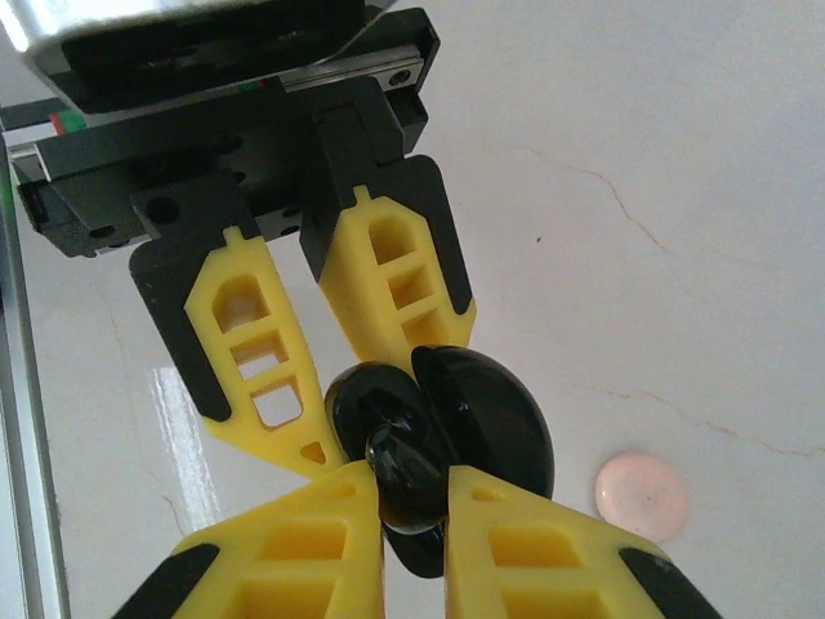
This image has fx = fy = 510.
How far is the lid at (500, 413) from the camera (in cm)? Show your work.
True size ~ 1.8 cm
Endpoints: (452, 440), (531, 397)
Size in the image = sqrt((531 - 452)**2 + (440 - 397)**2) = 90 px
Distance = focal length * true size / size in the image = 510 * 1.8 / 90 = 10.2 cm
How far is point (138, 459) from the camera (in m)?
0.308
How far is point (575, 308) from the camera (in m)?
0.333
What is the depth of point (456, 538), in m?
0.066
